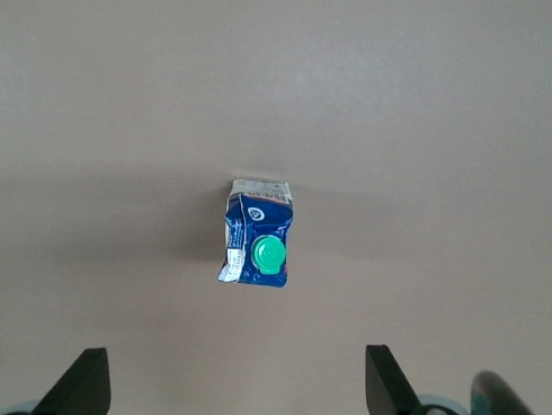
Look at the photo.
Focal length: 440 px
Depth check: is pixel (465, 37) in front of pixel (241, 412) from the camera's point of view?
(1) Yes
(2) No
1
Camera-to-pixel (539, 292) range?
(1) 65 centimetres
(2) 40 centimetres
1
At what distance from the camera does pixel (175, 266) appear?
(1) 62 centimetres
(2) 123 centimetres
1
If I'm looking through this camera, how far away is pixel (118, 405)?
(1) 106 centimetres
(2) 66 centimetres
(3) 170 centimetres
(4) 273 centimetres
2
What is the depth value of pixel (150, 344)?
(1) 92 centimetres
(2) 64 centimetres
2
Distance of pixel (302, 316) from the lens?
(1) 64 centimetres
(2) 43 centimetres
1
how far pixel (118, 405) from pixel (539, 292)
(1) 120 centimetres
(2) 65 centimetres
(3) 223 centimetres
(4) 35 centimetres
2
